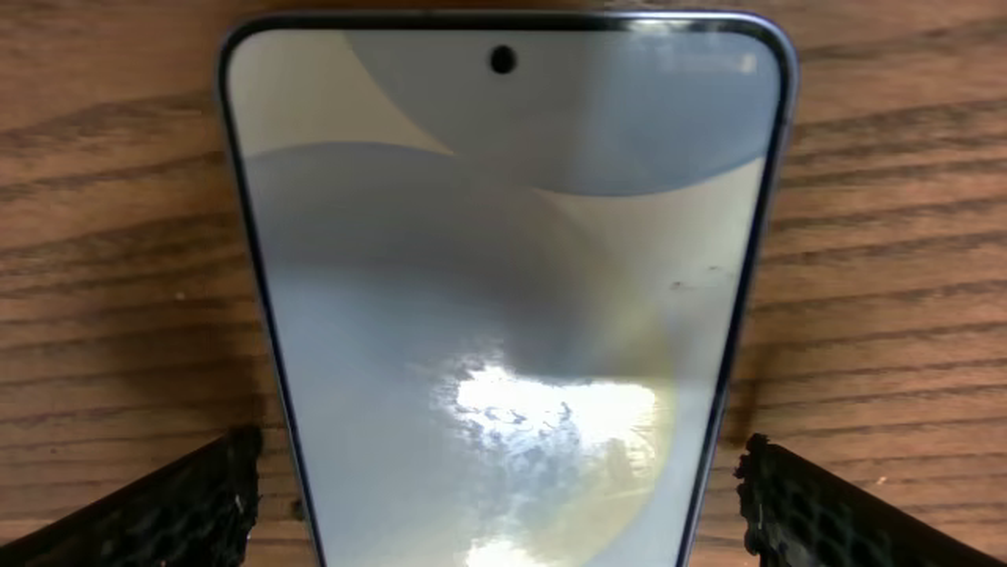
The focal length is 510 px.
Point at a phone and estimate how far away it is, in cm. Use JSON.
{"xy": [505, 166], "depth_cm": 7.4}
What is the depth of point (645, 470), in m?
0.096
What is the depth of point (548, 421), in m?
0.091
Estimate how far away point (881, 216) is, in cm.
8.2
